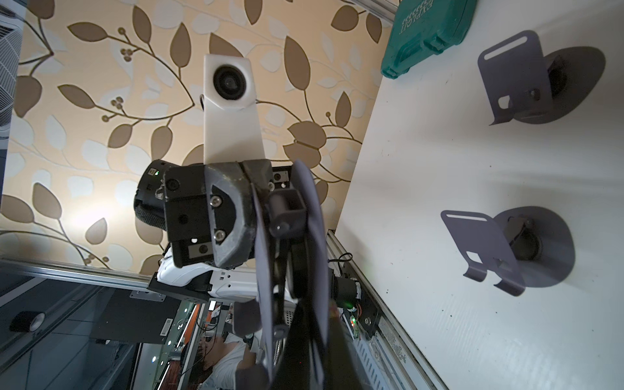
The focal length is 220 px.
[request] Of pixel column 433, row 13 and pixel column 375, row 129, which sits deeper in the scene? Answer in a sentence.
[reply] The more distant is pixel column 375, row 129.
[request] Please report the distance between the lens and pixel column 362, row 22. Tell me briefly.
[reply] Maybe 71.2 cm.
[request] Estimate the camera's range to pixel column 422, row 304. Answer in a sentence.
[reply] Pixel column 422, row 304 sits about 35.6 cm away.
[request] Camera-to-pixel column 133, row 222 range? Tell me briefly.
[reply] Close to 71.1 cm.
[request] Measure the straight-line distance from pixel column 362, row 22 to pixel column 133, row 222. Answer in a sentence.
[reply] My estimate is 96.2 cm.
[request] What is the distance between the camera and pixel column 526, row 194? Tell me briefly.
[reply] 25.3 cm, roughly.
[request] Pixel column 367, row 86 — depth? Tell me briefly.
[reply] Approximately 75.8 cm.
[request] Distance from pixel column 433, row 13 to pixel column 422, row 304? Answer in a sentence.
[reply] The distance is about 49.9 cm.
